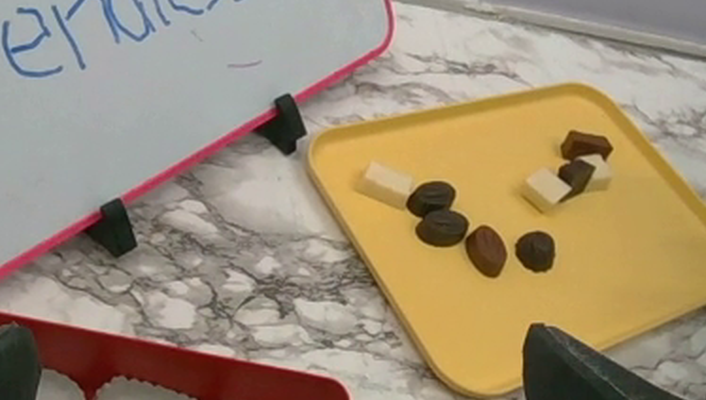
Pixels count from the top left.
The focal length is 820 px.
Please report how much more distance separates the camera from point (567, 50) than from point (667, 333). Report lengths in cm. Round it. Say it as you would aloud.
twenty centimetres
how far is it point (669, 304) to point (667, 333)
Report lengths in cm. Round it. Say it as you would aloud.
two centimetres
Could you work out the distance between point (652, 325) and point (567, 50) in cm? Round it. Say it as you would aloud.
thirty-one centimetres
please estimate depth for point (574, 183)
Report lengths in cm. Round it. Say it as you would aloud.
sixty-two centimetres
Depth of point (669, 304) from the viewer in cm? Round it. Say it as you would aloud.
fifty-nine centimetres
